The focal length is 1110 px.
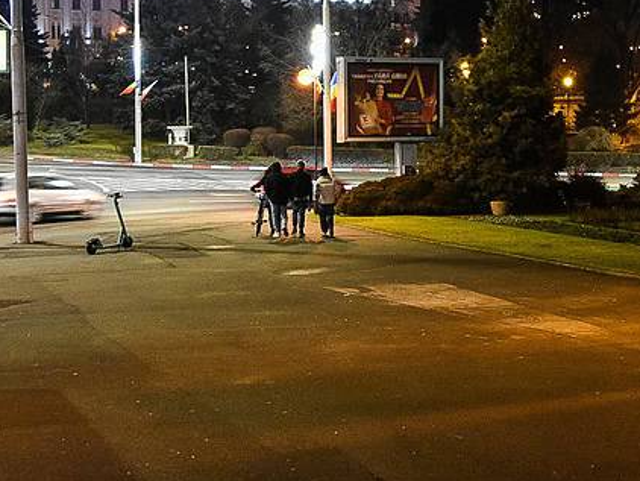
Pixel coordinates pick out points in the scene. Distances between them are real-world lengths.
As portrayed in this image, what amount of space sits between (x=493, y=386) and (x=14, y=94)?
51.1ft

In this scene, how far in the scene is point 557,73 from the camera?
7427 cm

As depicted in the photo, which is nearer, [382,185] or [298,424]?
[298,424]

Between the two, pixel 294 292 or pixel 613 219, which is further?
pixel 613 219

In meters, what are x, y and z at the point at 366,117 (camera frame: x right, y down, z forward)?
(1.40, -3.70, 33.24)

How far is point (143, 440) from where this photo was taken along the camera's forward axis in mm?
7632

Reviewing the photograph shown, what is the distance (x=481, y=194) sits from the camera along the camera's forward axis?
95.0 feet

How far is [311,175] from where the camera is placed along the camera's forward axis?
23.0 m

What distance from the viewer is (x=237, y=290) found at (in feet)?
49.4

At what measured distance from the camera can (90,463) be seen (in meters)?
7.10

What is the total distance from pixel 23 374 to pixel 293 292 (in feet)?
18.2

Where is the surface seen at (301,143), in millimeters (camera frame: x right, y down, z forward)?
(-1243, -6427, 73244)

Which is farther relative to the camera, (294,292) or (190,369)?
(294,292)

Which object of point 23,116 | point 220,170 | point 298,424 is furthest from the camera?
point 220,170

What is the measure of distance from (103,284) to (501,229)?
11.1 m

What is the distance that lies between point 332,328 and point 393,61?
73.7 feet

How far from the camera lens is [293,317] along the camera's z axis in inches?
503

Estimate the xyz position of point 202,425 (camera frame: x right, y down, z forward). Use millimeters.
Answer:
(-835, 1317, 8024)

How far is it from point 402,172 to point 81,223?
1006 cm

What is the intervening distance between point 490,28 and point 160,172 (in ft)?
95.3

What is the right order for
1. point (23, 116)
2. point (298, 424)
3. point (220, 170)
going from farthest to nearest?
point (220, 170)
point (23, 116)
point (298, 424)

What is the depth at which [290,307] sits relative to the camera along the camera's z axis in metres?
13.6

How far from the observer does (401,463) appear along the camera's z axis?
704 centimetres
